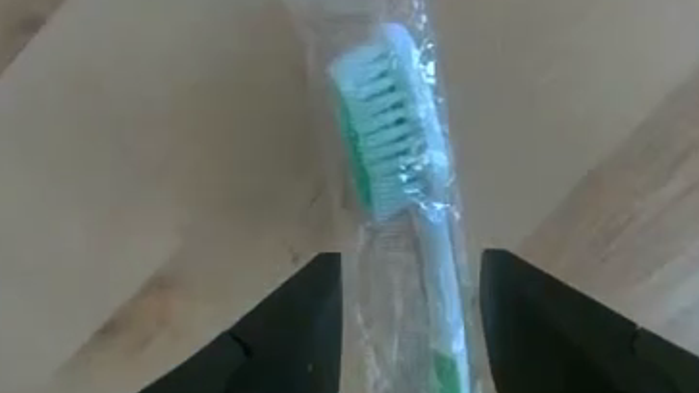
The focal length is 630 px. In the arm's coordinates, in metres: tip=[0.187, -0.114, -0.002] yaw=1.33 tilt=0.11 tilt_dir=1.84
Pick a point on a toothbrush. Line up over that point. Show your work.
Toothbrush: at (397, 145)
Where the gripper would land: (414, 257)
Offset right in the picture ≈ -0.005 m
Offset up in the picture ≈ 0.023 m
Picture right, in the arm's axes = (cos(yaw), sin(yaw)) = (cos(1.33), sin(1.33)) = (0.238, 0.971)
Picture up, in the arm's axes = (-sin(yaw), cos(yaw)) = (-0.971, 0.238)
Move = offset right * picture right + offset up * picture up = -0.005 * (0.238, 0.971) + 0.023 * (-0.971, 0.238) = (-0.024, 0.001) m
Target = tip + move = (0.187, -0.114) + (-0.024, 0.001) = (0.163, -0.113) m
Distance to move = sqrt((-0.024)^2 + 0.001^2) = 0.024 m
Lined up to begin with (within 0.02 m)? 0.024 >= 0.02, so no
